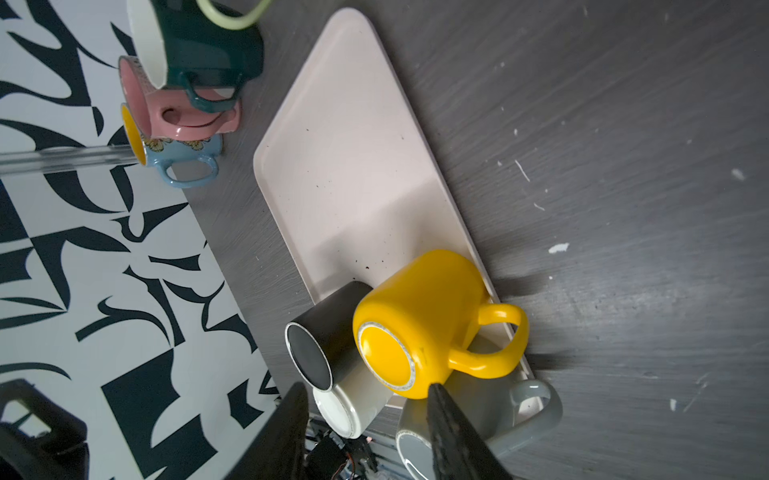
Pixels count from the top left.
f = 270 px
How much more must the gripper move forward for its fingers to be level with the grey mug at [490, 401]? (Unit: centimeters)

6.7

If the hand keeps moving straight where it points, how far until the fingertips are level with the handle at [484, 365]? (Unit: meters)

0.052

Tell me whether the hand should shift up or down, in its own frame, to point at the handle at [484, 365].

down

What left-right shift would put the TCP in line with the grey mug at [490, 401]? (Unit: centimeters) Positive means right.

+9.4

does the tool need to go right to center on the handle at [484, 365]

yes

